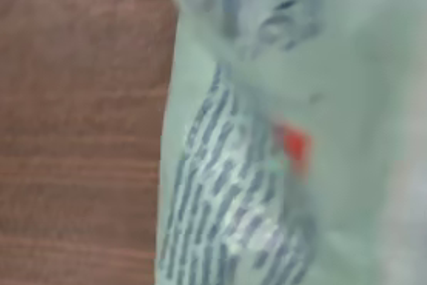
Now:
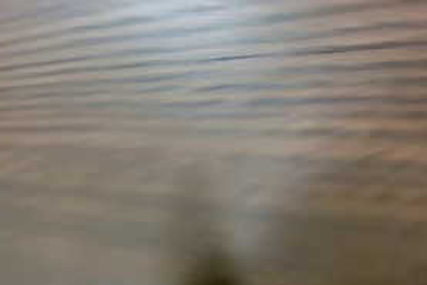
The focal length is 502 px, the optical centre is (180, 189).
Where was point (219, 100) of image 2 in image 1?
out of view
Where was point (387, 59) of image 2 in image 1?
out of view
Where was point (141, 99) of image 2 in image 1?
out of view
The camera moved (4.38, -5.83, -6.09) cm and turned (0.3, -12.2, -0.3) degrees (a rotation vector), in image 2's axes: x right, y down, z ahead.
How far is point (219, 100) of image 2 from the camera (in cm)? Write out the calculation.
Same point in image 1: out of view, so can't triangulate
Depth ≈ 9.4 cm
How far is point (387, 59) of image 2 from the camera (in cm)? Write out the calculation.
Same point in image 1: out of view, so can't triangulate
Depth ≈ 7.5 cm
